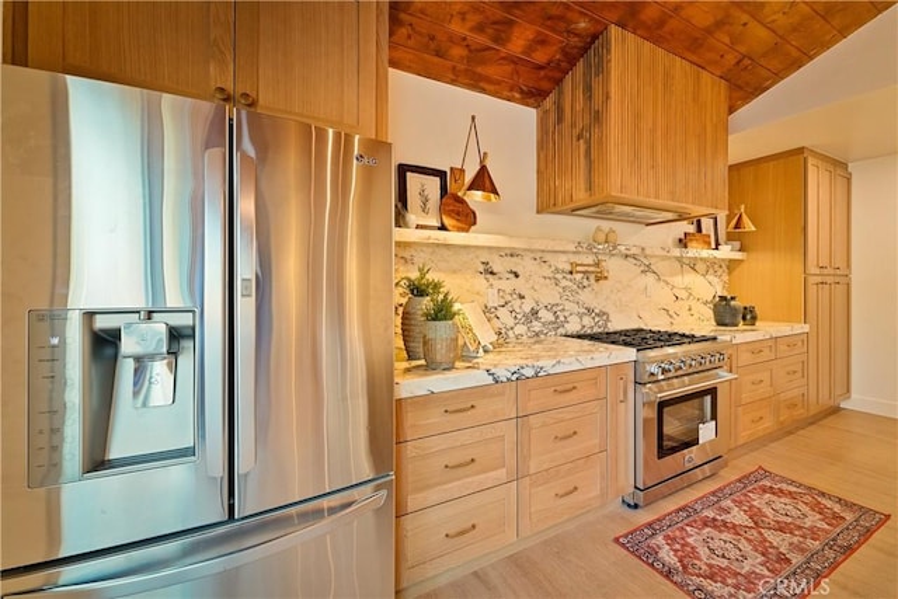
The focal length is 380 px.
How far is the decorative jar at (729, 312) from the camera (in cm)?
316.6
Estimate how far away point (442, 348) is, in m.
1.625
